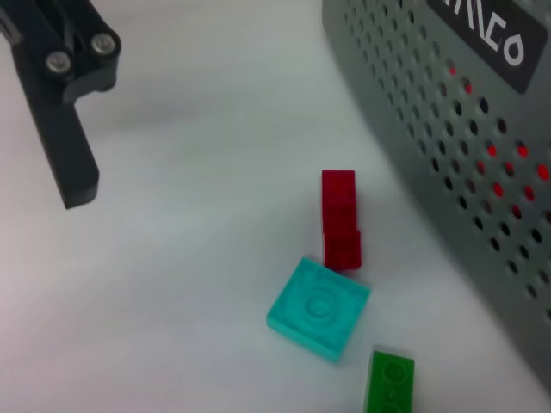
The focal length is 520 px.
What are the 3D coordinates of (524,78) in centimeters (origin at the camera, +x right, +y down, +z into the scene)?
(6.9, -3.7, 14.9)

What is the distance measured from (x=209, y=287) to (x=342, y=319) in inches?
2.29

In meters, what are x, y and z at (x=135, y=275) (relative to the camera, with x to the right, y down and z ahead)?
(-0.063, 0.029, 0.226)

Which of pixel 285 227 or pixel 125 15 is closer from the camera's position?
pixel 285 227

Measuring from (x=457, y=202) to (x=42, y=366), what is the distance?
17.3 cm

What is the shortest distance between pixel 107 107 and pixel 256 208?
106 millimetres

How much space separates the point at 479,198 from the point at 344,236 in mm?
60

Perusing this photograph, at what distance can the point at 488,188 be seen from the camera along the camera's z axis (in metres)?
0.182

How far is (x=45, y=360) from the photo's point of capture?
0.673 feet

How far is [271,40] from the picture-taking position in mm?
320

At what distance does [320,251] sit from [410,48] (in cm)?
9.2

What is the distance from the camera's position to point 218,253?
23.3cm

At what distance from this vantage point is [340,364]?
20.4 cm

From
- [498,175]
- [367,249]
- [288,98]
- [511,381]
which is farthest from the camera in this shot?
[288,98]

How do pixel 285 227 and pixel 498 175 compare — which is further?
pixel 285 227

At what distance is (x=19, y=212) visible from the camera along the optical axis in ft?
0.805

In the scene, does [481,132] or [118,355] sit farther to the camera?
[118,355]

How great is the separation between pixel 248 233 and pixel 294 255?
24 mm

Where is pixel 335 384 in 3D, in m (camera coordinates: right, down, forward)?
(0.021, 0.067, 0.200)

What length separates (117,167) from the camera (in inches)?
10.29

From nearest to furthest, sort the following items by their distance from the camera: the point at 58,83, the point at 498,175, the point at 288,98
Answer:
the point at 58,83 → the point at 498,175 → the point at 288,98

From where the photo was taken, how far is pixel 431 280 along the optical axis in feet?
0.738

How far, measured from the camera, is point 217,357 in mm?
206
